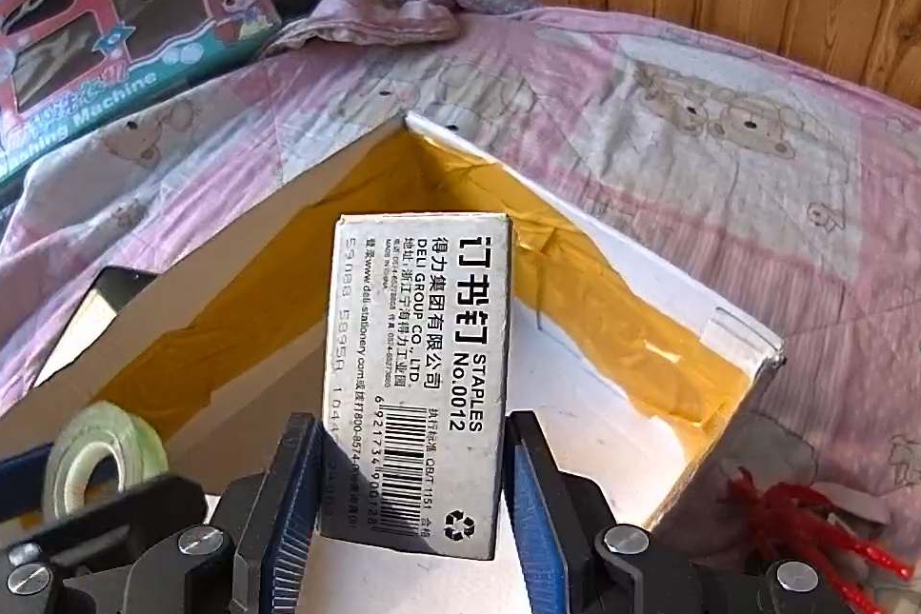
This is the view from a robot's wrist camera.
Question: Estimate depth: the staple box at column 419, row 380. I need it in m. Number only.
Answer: 0.112

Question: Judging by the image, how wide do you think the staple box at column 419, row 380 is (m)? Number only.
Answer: 0.037

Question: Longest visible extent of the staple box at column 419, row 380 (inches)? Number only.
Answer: 2.7

